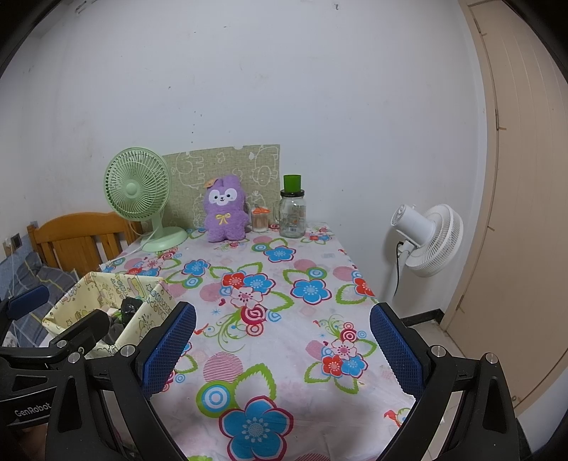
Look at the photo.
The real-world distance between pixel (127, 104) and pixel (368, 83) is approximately 35.6 inches.
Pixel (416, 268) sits 26.2 inches from the camera.
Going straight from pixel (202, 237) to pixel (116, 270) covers 11.9 inches.
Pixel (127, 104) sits 21.3 inches from the camera.
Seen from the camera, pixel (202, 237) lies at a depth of 27.0 inches.
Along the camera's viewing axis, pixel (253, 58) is 21.3 inches out.
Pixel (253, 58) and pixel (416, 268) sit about 36.6 inches from each other.
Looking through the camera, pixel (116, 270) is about 19.4 inches away.
